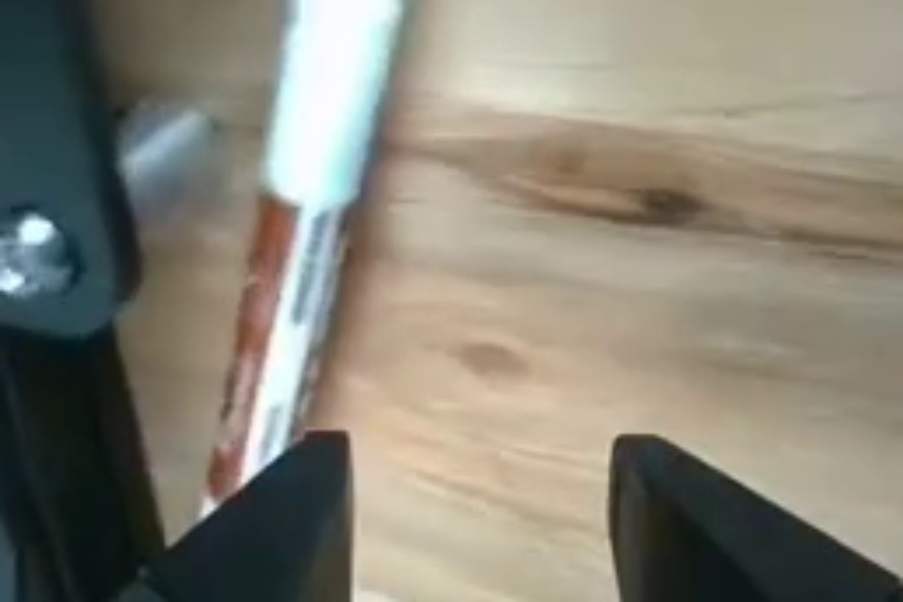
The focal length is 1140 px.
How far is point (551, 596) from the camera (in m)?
0.143
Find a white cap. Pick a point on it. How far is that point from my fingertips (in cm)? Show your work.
Where the fingertips would meet: pixel (501, 495), depth ≈ 11.0 cm
White cap: pixel (344, 5), depth ≈ 10.3 cm
Forward = object depth - fingertip depth = 10.3 - 11.0 = -0.7 cm
Right of the fingertips ≈ -1.5 cm
Down from the fingertips ≈ -4.6 cm
Straight-line distance = √(forward² + right² + down²) = √((-0.7)² + (-1.5)² + (-4.6)²) = 4.9 cm
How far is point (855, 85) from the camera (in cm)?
9.3
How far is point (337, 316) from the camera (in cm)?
13.3
